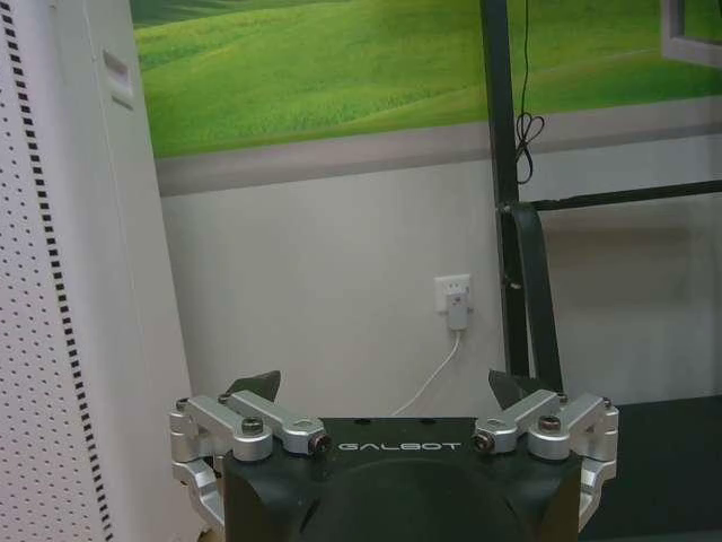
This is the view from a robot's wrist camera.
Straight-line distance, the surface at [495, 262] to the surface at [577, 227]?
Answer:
approx. 8.1 in
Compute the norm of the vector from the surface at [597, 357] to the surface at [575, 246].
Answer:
approx. 10.9 in
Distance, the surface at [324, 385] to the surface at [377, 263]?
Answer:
approx. 12.5 in
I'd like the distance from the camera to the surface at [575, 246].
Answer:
approx. 40.7 in
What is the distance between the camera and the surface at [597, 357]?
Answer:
approx. 42.1 in
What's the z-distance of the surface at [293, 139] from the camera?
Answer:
approx. 38.9 in
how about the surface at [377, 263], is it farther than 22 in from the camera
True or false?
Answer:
true
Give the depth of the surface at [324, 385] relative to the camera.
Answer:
approx. 41.8 in
